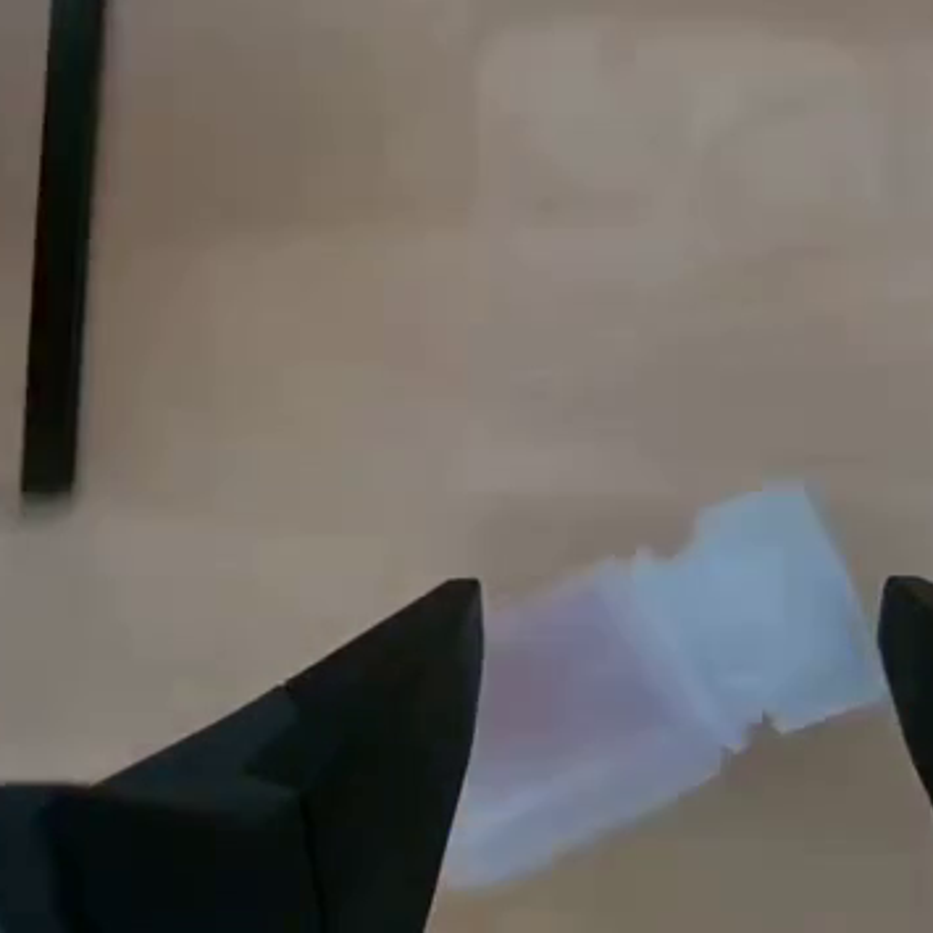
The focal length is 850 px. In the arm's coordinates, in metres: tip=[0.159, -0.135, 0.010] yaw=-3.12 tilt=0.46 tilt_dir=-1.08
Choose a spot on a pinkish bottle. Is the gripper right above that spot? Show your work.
Pinkish bottle: at (658, 676)
Going straight down, the gripper lands at: (699, 593)
Offset right in the picture ≈ -0.006 m
Offset up in the picture ≈ -0.013 m
Picture right, in the arm's axes = (cos(yaw), sin(yaw)) = (cos(-3.12), sin(-3.12)) = (-1.000, -0.022)
Picture up, in the arm's axes = (-sin(yaw), cos(yaw)) = (0.022, -1.000)
Move = offset right × picture right + offset up × picture up = -0.006 × (-1.000, -0.022) + (-0.013) × (0.022, -1.000) = (0.006, 0.013) m
New position = tip + move = (0.159, -0.135) + (0.006, 0.013) = (0.165, -0.122) m
Length of the move = √(0.006² + 0.013²) = 0.014 m
Lined up (within 0.02 m)? 0.014 < 0.02, so yes
